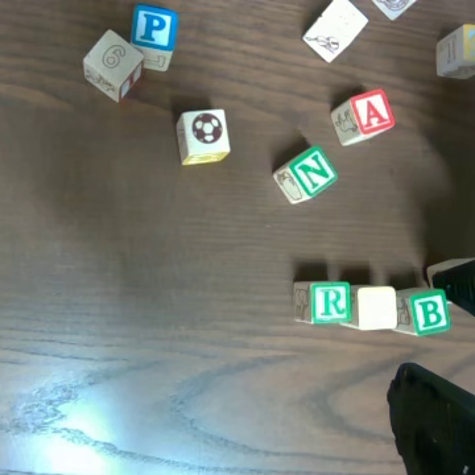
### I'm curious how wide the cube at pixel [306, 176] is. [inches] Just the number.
1.6

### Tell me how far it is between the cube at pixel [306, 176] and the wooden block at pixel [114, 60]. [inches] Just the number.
6.1

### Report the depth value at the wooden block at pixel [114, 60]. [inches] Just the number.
11.4

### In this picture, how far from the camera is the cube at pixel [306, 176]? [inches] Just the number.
12.0

